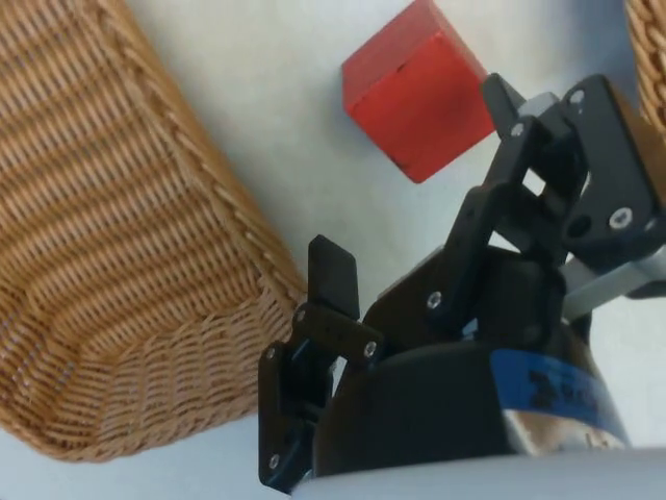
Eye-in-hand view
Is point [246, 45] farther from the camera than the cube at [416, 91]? Yes
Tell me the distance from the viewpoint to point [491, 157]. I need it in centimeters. Approximately 32.6 centimeters
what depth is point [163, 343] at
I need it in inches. Approximately 15.4 inches
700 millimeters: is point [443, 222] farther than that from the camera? No
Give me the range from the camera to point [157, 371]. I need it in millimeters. Approximately 384 millimeters
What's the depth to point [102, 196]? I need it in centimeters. Approximately 32.8 centimeters
